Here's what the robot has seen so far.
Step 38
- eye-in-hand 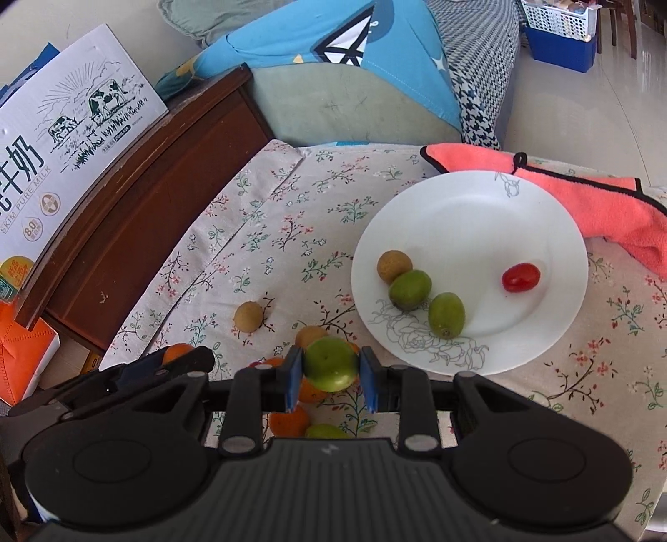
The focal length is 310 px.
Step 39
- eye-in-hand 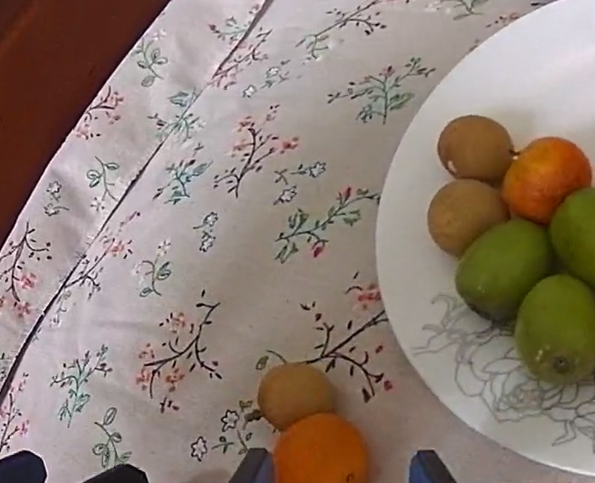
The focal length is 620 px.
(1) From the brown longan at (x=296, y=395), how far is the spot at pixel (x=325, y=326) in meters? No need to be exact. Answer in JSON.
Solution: {"result_m": 0.04}
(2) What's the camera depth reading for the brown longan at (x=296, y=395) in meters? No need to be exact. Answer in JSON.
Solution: {"result_m": 0.21}
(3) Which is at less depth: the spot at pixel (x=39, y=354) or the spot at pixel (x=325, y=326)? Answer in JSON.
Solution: {"result": "spot at pixel (x=325, y=326)"}
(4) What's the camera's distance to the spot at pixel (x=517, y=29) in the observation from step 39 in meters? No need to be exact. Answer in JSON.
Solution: {"result_m": 0.26}
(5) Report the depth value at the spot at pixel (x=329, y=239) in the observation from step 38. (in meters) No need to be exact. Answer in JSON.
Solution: {"result_m": 0.33}
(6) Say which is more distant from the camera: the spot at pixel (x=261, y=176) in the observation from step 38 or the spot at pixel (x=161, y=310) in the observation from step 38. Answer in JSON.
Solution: {"result": "spot at pixel (x=261, y=176) in the observation from step 38"}
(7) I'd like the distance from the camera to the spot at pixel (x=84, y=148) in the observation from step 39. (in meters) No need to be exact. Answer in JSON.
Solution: {"result_m": 0.40}
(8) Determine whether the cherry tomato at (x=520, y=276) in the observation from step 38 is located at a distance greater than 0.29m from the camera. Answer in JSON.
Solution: {"result": false}
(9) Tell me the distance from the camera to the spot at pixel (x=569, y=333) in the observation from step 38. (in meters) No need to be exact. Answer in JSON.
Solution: {"result_m": 0.18}
